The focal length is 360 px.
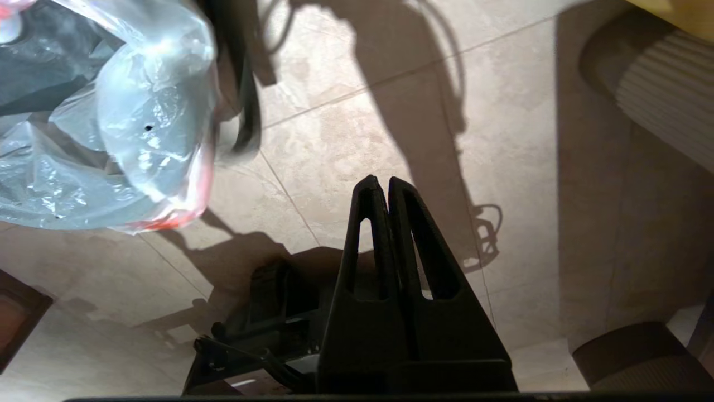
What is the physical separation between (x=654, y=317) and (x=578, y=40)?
915 mm

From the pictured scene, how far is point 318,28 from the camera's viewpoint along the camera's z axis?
0.486m

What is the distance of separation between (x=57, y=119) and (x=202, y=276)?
0.524 meters

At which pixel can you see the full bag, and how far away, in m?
[139, 129], 0.271 m

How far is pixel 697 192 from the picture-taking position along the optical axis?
726 millimetres

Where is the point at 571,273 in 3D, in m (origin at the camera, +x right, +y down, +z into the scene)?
(0.516, 0.176, 0.860)

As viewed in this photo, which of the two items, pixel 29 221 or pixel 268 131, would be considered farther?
pixel 268 131

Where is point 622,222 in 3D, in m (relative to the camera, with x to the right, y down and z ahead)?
(0.570, 0.046, 0.764)

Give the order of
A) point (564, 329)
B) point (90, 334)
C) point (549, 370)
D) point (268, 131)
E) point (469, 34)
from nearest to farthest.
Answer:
point (469, 34) → point (268, 131) → point (90, 334) → point (564, 329) → point (549, 370)

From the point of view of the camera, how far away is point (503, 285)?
0.869 m

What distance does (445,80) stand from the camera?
1.783ft

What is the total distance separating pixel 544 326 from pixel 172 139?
105.2cm

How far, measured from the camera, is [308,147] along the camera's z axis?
0.599m

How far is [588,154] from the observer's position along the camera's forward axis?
2.126ft

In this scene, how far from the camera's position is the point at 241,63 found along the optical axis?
1.669 ft

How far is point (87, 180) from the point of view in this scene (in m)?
0.307

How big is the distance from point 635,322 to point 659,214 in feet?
1.454

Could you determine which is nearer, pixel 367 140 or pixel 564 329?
pixel 367 140
